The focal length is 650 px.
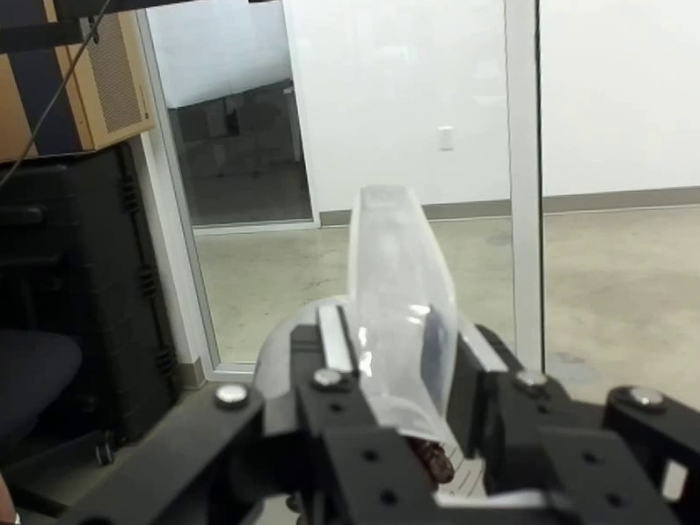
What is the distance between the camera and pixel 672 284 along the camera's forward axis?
9.293 ft

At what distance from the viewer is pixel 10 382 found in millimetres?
1474

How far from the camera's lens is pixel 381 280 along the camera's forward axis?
170mm

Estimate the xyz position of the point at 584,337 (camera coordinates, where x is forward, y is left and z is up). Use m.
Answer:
(2.494, -0.849, -0.276)

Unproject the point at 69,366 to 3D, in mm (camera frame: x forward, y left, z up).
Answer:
(1603, 730, -271)

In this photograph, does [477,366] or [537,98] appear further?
[537,98]

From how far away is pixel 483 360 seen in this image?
14.2 cm

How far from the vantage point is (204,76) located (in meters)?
3.77

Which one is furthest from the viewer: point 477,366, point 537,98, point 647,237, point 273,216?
point 273,216

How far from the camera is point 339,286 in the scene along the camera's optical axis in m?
3.13

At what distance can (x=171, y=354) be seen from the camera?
89.13 inches

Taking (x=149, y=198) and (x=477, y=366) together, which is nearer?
(x=477, y=366)

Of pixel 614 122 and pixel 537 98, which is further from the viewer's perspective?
pixel 614 122

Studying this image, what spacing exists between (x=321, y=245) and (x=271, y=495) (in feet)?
11.80

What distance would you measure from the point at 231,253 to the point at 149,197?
5.406 ft

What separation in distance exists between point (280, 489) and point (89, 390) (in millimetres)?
2064

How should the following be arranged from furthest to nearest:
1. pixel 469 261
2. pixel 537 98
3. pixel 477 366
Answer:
pixel 469 261
pixel 537 98
pixel 477 366

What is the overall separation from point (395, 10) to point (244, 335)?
1841 millimetres

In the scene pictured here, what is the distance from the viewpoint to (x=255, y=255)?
3.69m

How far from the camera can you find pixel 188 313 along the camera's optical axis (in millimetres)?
2292

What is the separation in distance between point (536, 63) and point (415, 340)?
1.84m

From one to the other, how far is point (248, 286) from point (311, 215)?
868mm

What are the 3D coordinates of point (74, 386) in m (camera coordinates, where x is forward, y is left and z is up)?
(1.989, 0.892, -0.402)
